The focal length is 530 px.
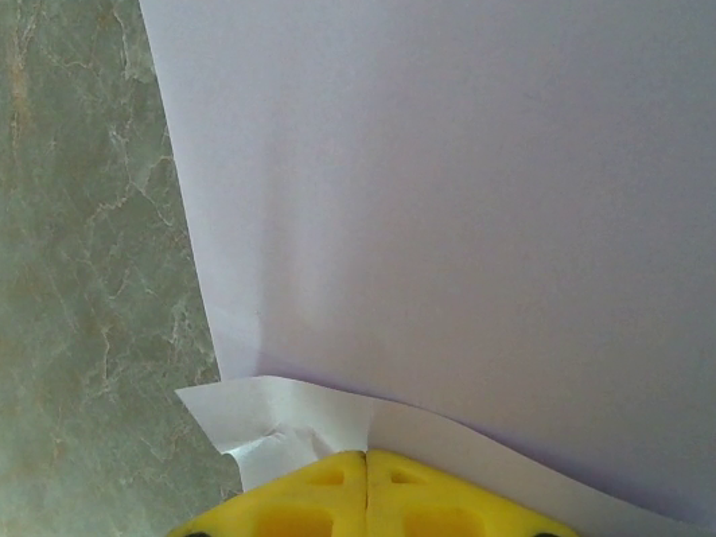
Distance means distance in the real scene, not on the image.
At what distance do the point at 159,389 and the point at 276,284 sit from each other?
0.066 metres

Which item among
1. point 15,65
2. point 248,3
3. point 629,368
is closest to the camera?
point 629,368

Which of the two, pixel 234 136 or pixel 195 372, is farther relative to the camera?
pixel 195 372

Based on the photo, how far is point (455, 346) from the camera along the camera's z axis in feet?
0.239

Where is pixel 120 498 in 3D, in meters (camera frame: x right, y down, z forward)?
(-0.086, 0.083, 0.190)

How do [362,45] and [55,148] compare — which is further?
[55,148]

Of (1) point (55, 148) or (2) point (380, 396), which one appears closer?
(2) point (380, 396)

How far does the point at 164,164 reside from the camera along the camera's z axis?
109mm

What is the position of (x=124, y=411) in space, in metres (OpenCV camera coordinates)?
(-0.072, 0.044, 0.163)

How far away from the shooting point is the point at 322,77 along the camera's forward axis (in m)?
0.076

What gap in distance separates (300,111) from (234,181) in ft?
0.072

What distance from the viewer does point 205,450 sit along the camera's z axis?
133 millimetres

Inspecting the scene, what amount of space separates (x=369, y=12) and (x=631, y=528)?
0.238 ft

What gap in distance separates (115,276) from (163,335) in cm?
2.4

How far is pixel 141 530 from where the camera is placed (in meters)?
0.184

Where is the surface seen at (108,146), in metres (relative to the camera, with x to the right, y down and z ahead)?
(-0.058, -0.028, 0.123)

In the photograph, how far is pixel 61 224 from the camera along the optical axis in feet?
0.507

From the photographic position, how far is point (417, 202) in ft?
0.232

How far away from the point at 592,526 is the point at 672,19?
0.059 metres

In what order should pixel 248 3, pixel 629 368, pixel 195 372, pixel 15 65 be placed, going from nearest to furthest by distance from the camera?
pixel 629 368 < pixel 248 3 < pixel 195 372 < pixel 15 65

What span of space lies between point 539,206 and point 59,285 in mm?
159

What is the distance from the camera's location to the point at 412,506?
0.070 metres

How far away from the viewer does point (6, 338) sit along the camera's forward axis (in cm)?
23.0
